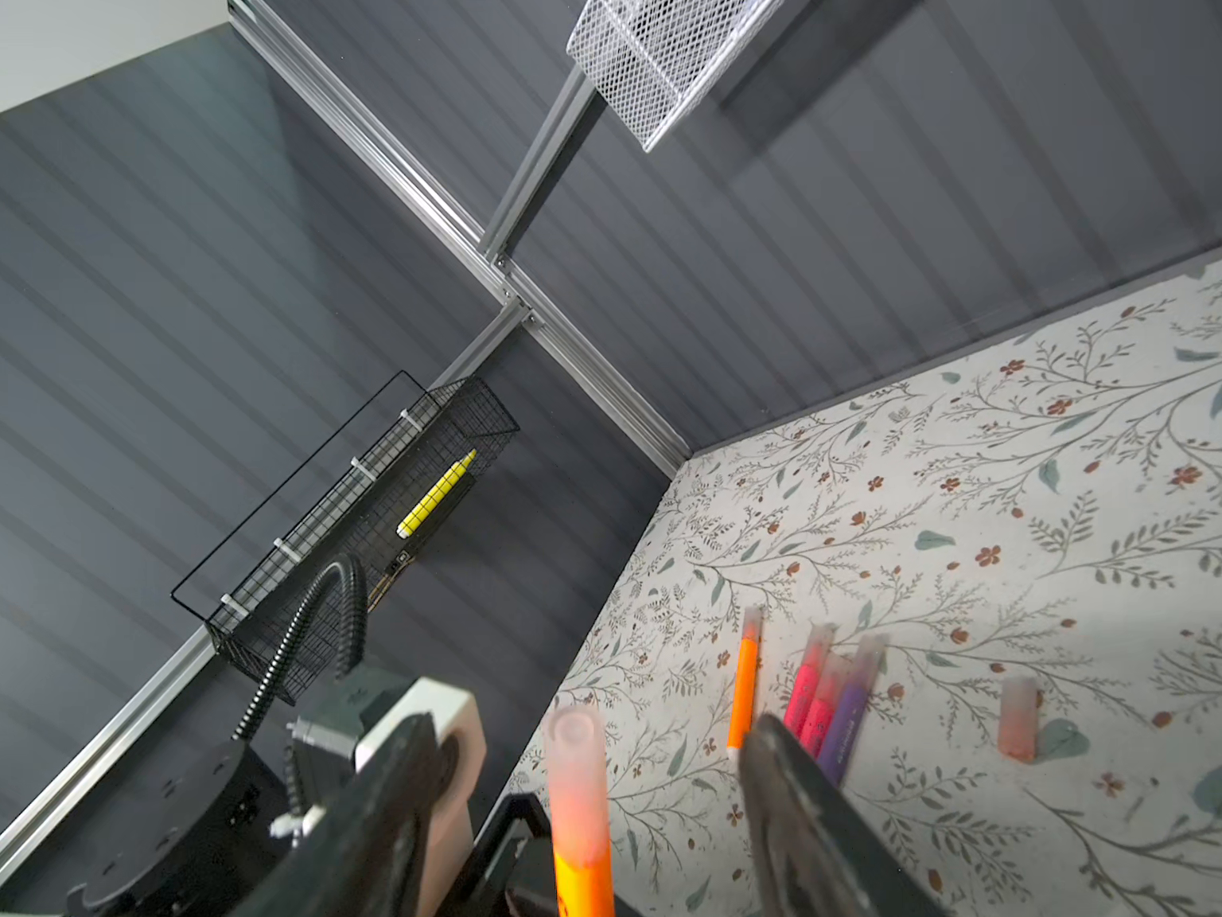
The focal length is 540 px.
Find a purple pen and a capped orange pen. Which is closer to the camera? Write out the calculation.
Purple pen: pixel (850, 700), depth ≈ 36.4 cm
Capped orange pen: pixel (743, 692), depth ≈ 44.3 cm
Comparison: 36.4 < 44.3
Closer: purple pen
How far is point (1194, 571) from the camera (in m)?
0.277
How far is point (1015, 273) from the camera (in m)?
0.503
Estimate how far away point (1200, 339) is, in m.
0.356
